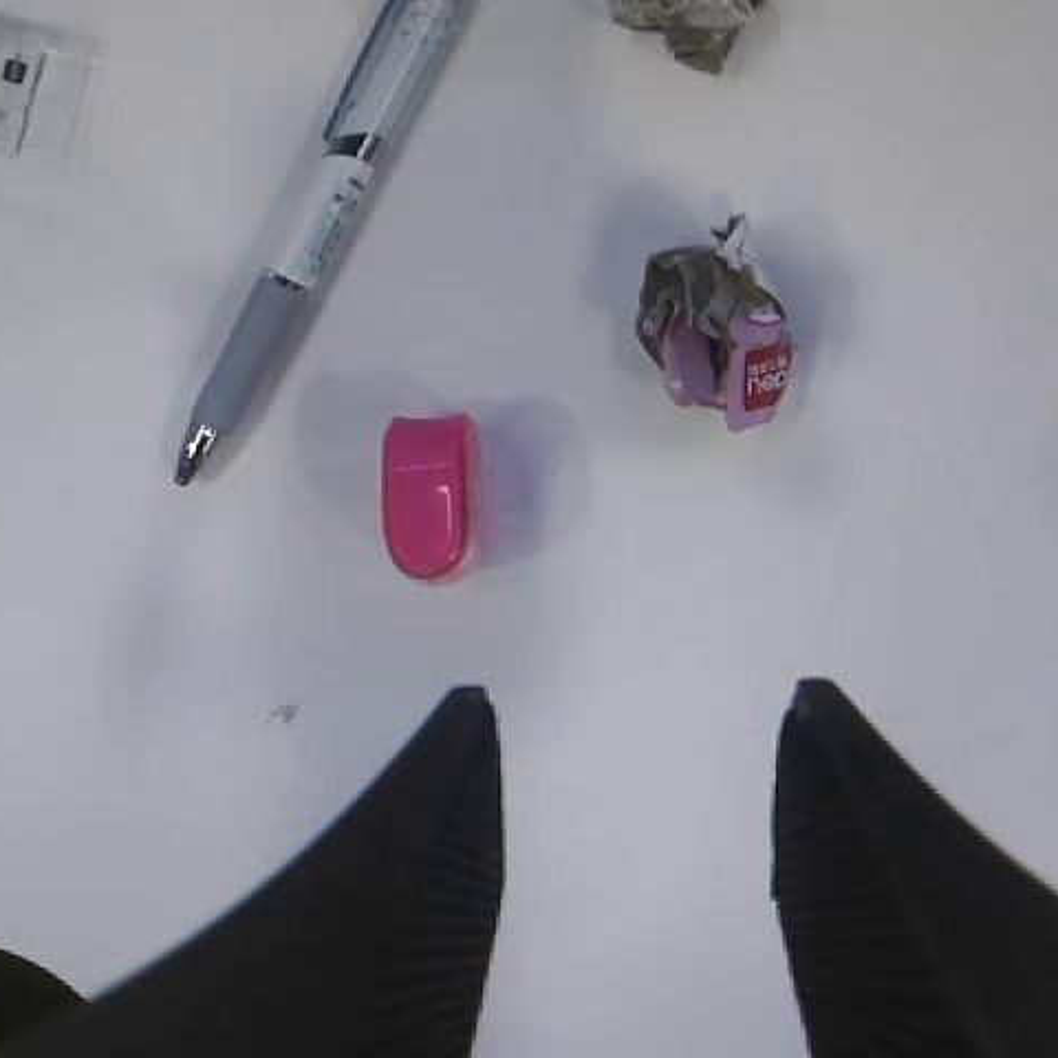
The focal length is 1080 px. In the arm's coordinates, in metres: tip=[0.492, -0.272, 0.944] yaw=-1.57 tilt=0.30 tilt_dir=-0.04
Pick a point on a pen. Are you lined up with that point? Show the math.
Pen: pixel (391, 78)
Going straight down, the gripper lands at: (613, 513)
Offset right in the image ≈ -0.052 m
Offset up in the image ≈ 0.105 m
Image right, in the arm's axes = (cos(yaw), sin(yaw)) = (cos(-1.57), sin(-1.57)) = (0.001, -1.000)
Image up, in the arm's axes = (-sin(yaw), cos(yaw)) = (1.000, 0.001)
Move = offset right × image right + offset up × image up = -0.052 × (0.001, -1.000) + 0.105 × (1.000, 0.001) = (0.105, 0.052) m
Target = tip + move = (0.492, -0.272) + (0.105, 0.052) = (0.597, -0.220) m
Length of the move = √(0.105² + 0.052²) = 0.117 m
Lined up (within 0.02 m)? 0.117 ≥ 0.02, so no
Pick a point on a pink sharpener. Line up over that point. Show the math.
Pink sharpener: pixel (430, 452)
Going straight down, the gripper lands at: (613, 513)
Offset right in the image ≈ -0.040 m
Offset up in the image ≈ 0.018 m
Image right, in the arm's axes = (cos(yaw), sin(yaw)) = (cos(-1.57), sin(-1.57)) = (0.001, -1.000)
Image up, in the arm's axes = (-sin(yaw), cos(yaw)) = (1.000, 0.001)
Move = offset right × image right + offset up × image up = -0.040 × (0.001, -1.000) + 0.018 × (1.000, 0.001) = (0.018, 0.040) m
Target = tip + move = (0.492, -0.272) + (0.018, 0.040) = (0.510, -0.232) m
Length of the move = √(0.018² + 0.040²) = 0.044 m
Lined up before moving (within 0.02 m)? 0.044 ≥ 0.02, so no
